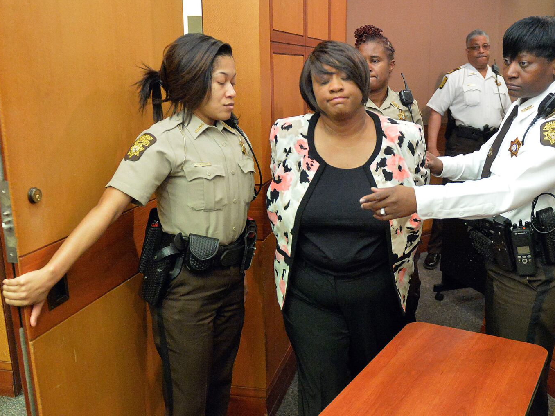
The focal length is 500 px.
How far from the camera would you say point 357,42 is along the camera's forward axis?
2843 millimetres

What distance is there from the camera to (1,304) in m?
2.31

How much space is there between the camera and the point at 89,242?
125cm

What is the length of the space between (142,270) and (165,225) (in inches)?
6.2

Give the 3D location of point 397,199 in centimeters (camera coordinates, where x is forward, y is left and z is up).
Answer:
(138, -33, 2)

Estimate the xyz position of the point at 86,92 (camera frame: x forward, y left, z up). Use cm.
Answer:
(138, 51, 31)

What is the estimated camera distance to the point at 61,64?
1274 millimetres

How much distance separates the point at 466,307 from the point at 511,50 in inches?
85.5

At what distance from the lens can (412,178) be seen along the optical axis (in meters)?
1.57

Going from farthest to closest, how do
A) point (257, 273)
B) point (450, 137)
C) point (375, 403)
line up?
1. point (450, 137)
2. point (257, 273)
3. point (375, 403)

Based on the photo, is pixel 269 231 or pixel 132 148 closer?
pixel 132 148

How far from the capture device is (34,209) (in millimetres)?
1206

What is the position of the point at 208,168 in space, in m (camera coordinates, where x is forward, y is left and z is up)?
(1.49, 0.20, 0.12)

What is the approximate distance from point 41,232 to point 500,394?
1.13 meters

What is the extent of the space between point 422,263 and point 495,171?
2.64 metres

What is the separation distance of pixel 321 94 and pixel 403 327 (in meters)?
0.76

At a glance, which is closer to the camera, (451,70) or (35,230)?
(35,230)

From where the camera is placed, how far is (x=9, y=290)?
1.15 m

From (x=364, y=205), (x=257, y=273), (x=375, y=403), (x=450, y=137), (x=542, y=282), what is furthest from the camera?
(x=450, y=137)

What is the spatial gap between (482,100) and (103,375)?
11.5ft

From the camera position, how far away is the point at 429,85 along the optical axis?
461cm

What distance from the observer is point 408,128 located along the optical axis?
1605mm

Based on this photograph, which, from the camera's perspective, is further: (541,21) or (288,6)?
(288,6)
